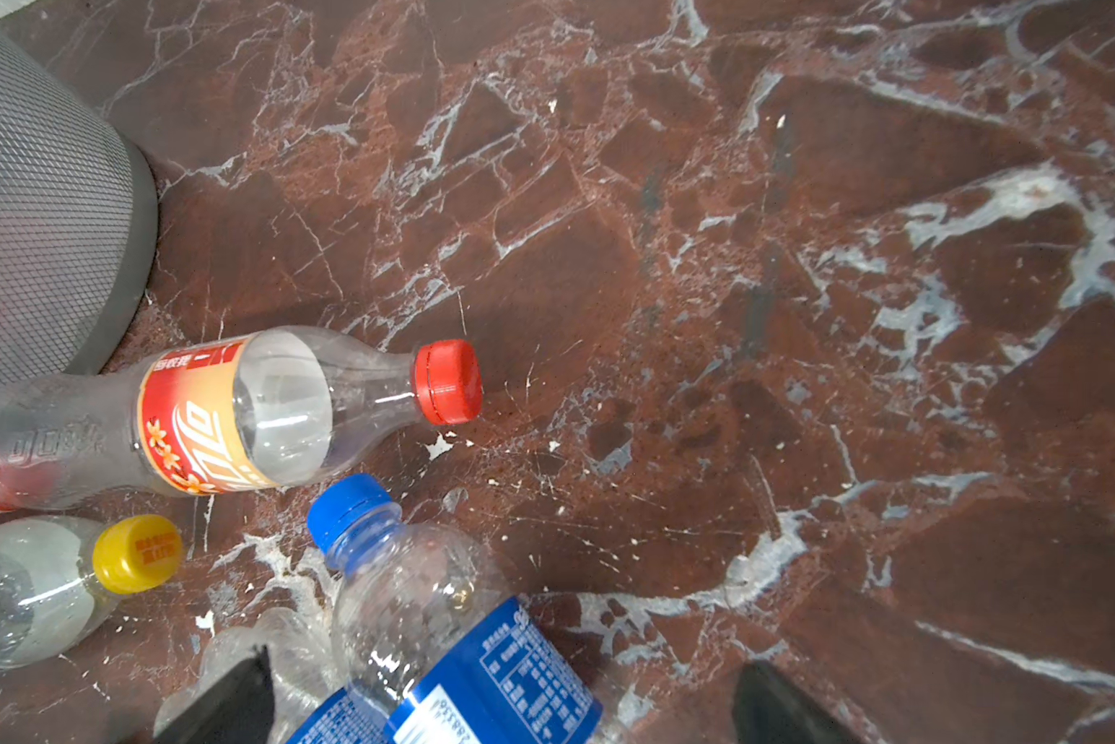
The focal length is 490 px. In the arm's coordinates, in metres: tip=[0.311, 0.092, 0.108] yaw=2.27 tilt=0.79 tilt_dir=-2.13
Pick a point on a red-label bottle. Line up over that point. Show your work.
Red-label bottle: at (213, 417)
Spot straight below the gripper: (570, 617)
Gap right in the image ~ -0.120 m
Gap up in the image ~ 0.069 m
Image right, in the arm's axes = (cos(yaw), sin(yaw)) = (cos(2.27), sin(2.27)) = (-0.644, 0.765)
Image up, in the arm's axes = (-sin(yaw), cos(yaw)) = (-0.765, -0.644)
Move = gap right * image right + gap up * image up = -0.120 * (-0.644, 0.765) + 0.069 * (-0.765, -0.644) = (0.024, -0.136) m
New position = tip + move = (0.311, 0.092) + (0.024, -0.136) = (0.335, -0.044) m
Length of the move = sqrt(0.024**2 + (-0.136)**2) = 0.138 m
Lined up to begin with (within 0.02 m)? 0.138 >= 0.02, so no
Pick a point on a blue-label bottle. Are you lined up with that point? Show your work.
Blue-label bottle: at (480, 702)
Spot straight below the gripper: (570, 617)
Gap right in the image ~ -0.017 m
Gap up in the image ~ -0.014 m
Image right, in the arm's axes = (cos(yaw), sin(yaw)) = (cos(2.27), sin(2.27)) = (-0.644, 0.765)
Image up, in the arm's axes = (-sin(yaw), cos(yaw)) = (-0.765, -0.644)
Move = gap right * image right + gap up * image up = -0.017 * (-0.644, 0.765) + (-0.014) * (-0.765, -0.644) = (0.022, -0.004) m
New position = tip + move = (0.311, 0.092) + (0.022, -0.004) = (0.333, 0.088) m
Length of the move = sqrt(0.022**2 + (-0.004)**2) = 0.022 m
Lined up (within 0.02 m)? 0.022 >= 0.02, so no
